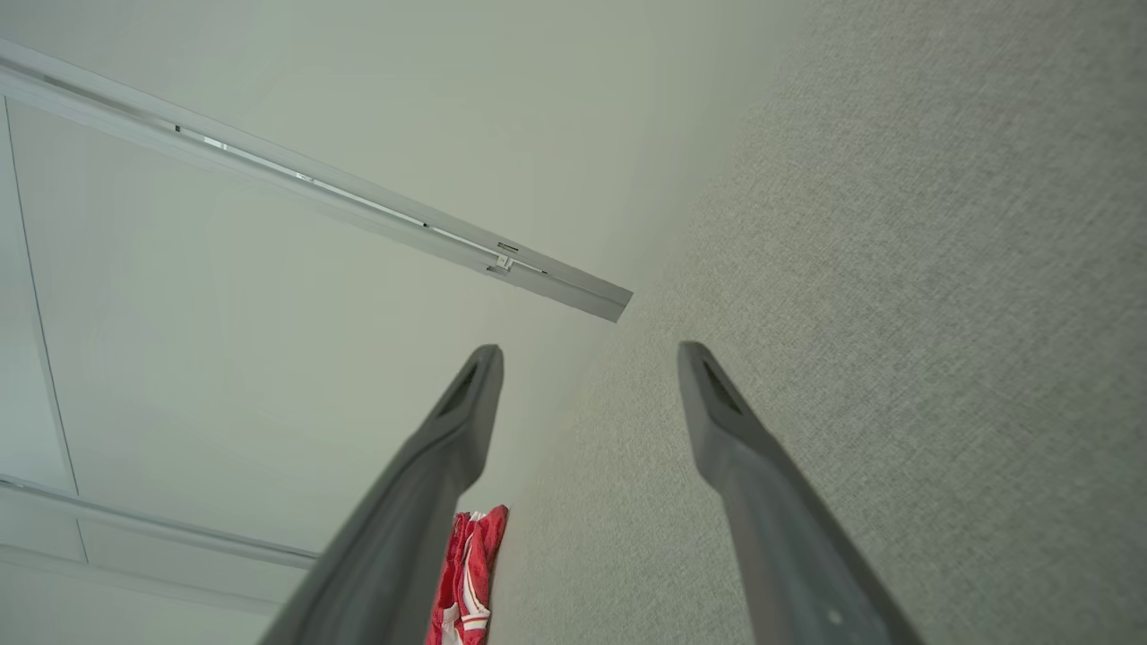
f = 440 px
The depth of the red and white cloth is fifty-five centimetres.
